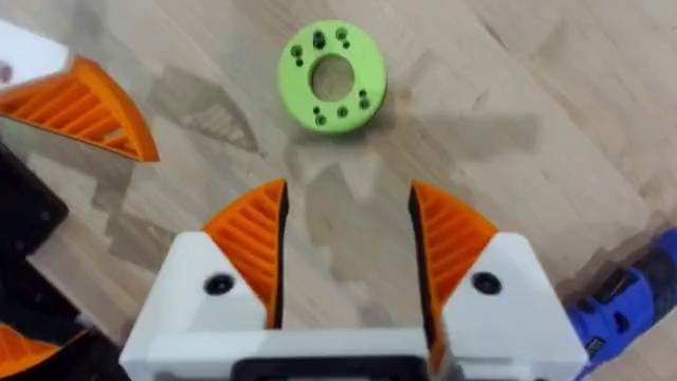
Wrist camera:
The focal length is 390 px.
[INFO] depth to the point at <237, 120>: 13.6 inches.
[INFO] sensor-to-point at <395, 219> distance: 13.8 inches.
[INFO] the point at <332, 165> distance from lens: 13.7 inches.
